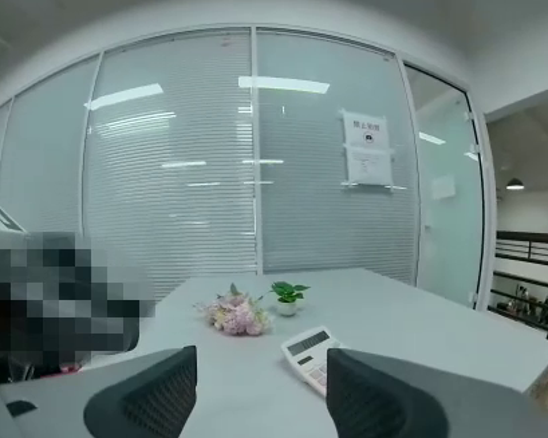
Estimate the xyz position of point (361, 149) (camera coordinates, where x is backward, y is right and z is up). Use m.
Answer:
(-1.238, 0.549, 0.449)

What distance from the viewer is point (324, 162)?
1.21 meters

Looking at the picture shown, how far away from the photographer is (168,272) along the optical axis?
1040 millimetres

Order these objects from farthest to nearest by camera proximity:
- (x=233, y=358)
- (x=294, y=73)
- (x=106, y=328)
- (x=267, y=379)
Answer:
(x=294, y=73), (x=233, y=358), (x=267, y=379), (x=106, y=328)

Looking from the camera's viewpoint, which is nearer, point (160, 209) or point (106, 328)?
point (106, 328)

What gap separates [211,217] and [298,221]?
49.4cm

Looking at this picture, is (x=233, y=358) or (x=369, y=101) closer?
(x=233, y=358)

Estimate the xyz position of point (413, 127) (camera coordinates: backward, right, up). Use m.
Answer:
(-1.321, 1.021, 0.695)

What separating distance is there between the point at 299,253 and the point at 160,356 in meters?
1.12

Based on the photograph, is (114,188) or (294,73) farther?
(294,73)

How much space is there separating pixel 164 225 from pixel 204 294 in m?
0.54

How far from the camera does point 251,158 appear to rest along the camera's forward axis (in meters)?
1.15

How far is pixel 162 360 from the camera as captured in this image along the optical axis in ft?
0.20

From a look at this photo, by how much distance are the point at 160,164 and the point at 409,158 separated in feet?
5.33

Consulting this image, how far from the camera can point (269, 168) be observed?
116.0cm

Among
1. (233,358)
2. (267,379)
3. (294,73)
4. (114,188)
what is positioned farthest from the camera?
(294,73)

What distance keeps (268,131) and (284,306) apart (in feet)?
3.25

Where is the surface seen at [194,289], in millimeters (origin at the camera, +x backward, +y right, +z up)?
(-794, -340, -301)

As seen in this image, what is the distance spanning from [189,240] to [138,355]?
0.82 m

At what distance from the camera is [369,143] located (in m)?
1.25

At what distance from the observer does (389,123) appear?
4.251 ft

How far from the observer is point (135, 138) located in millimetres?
1057

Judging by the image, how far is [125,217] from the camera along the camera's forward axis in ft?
3.36
